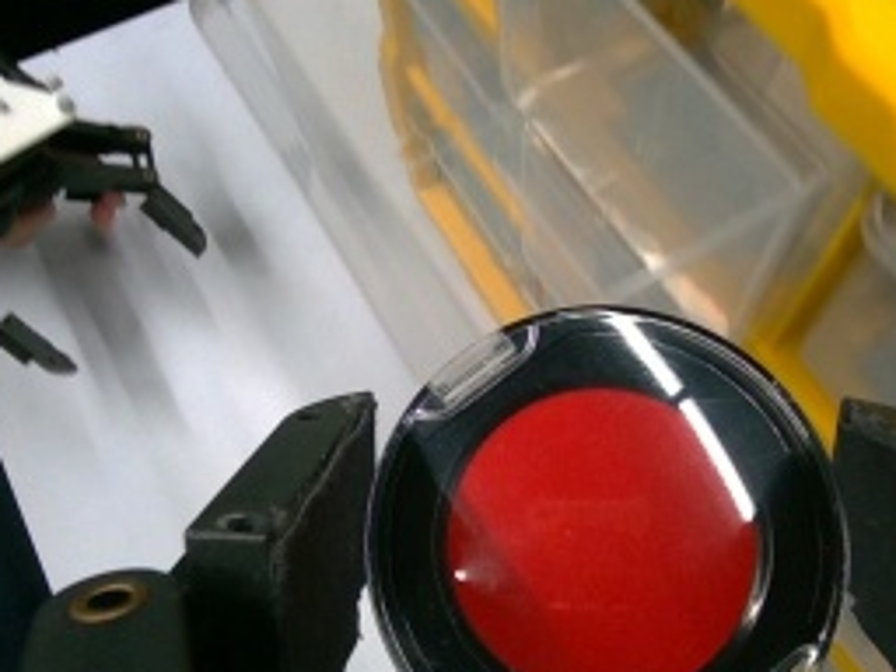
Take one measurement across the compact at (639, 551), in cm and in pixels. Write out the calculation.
True size ~ 5.0 cm
Opposite edges: (369, 551), (845, 551)
Size in the image = 845 - 369 = 476 px
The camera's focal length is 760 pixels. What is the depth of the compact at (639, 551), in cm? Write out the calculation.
Distance from the camera = focal length * true size / size in the image = 760 * 5.0 / 476 = 8.0 cm
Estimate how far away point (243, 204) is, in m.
0.49
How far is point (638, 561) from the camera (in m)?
0.08
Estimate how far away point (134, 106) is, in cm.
52.3
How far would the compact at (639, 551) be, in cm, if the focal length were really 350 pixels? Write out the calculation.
Distance from the camera = focal length * true size / size in the image = 350 * 5.0 / 476 = 3.7 cm
